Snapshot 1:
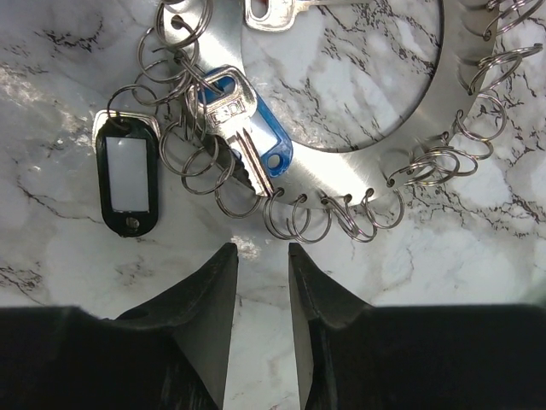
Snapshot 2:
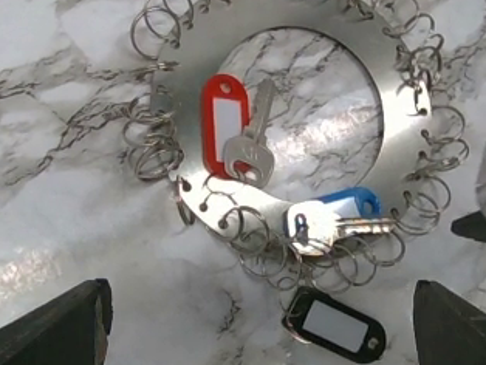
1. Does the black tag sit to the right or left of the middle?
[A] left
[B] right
B
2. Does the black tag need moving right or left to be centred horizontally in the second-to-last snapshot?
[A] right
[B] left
A
